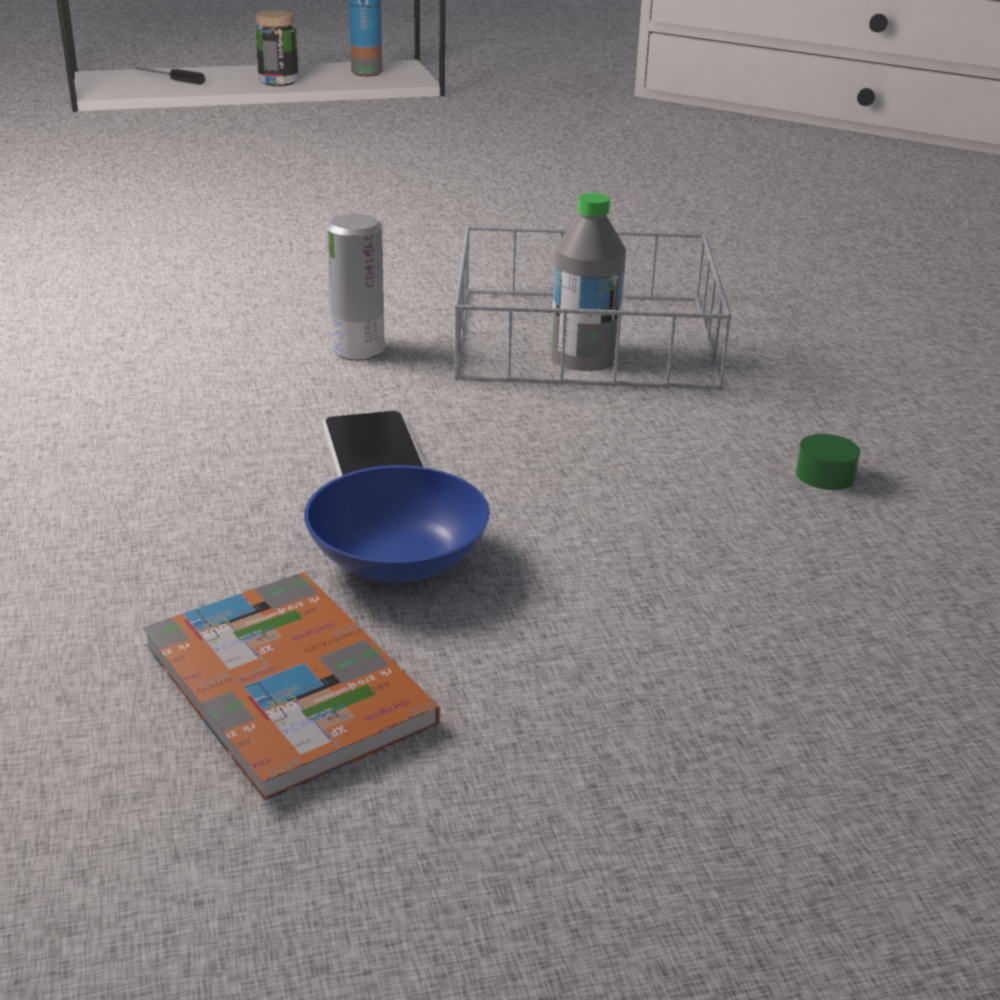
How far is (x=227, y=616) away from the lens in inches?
35.21

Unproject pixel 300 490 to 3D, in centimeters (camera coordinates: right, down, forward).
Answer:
(-16.3, -0.8, 107.1)

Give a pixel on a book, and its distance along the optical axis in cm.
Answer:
[289,682], 83.6 cm

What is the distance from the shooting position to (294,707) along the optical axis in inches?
32.08

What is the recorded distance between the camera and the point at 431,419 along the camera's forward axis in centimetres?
118.4

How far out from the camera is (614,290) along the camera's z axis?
1.245 metres

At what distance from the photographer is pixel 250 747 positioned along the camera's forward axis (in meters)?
0.782

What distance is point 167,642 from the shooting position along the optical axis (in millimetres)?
868

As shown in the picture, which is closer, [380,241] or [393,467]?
[393,467]

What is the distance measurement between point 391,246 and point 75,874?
3.264 ft

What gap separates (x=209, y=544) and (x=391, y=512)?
0.141 m

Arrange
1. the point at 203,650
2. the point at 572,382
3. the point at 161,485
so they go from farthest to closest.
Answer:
1. the point at 572,382
2. the point at 161,485
3. the point at 203,650

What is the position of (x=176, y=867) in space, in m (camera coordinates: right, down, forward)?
(-0.178, 0.202, 0.720)

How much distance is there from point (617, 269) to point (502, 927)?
711 mm

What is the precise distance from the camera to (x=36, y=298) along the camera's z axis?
4.595 ft

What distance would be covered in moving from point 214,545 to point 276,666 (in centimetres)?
18.1

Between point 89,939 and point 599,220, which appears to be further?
point 599,220

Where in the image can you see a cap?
[827, 461]

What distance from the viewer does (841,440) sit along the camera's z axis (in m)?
1.112
